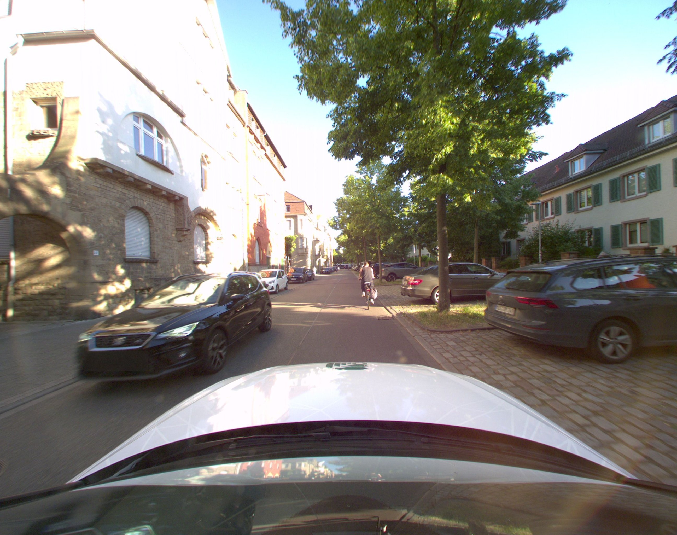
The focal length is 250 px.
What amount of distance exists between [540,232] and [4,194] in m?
24.7

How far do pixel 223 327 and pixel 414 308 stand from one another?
234 inches

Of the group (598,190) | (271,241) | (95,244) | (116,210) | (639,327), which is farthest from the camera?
(271,241)

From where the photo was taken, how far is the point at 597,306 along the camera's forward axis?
357 centimetres

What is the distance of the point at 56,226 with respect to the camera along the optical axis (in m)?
7.31

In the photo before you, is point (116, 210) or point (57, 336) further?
point (116, 210)

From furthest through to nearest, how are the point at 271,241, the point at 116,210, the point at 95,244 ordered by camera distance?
the point at 271,241 → the point at 116,210 → the point at 95,244

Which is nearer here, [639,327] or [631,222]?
[639,327]

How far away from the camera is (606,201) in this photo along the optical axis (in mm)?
15479

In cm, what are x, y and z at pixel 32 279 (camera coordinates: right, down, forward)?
(-978, 42, 798)

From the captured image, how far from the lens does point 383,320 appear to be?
278 inches

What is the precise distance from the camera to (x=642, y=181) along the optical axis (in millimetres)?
13763

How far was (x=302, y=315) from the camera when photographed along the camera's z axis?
27.0ft

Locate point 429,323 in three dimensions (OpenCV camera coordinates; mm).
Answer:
(2047, 1347, 5987)

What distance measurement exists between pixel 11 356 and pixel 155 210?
748cm

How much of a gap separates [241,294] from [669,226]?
778 inches

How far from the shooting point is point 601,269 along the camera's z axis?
12.3ft

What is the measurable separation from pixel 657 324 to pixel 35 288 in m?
14.7

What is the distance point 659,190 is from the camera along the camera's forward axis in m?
12.8

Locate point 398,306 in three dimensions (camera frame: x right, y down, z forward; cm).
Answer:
(203, 143, 920)

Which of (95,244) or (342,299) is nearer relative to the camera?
(95,244)

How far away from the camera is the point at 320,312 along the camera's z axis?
847 centimetres

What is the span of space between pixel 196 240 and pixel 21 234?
634cm
